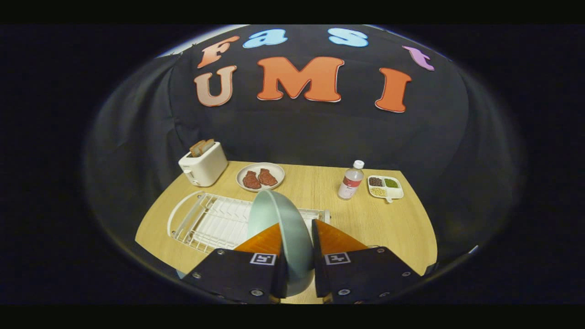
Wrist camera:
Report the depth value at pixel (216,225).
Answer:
about 412 mm
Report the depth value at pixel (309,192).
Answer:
about 570 mm
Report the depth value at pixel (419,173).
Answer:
about 691 mm
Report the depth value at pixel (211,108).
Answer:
about 605 mm
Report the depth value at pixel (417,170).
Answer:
about 687 mm
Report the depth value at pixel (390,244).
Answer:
about 364 mm
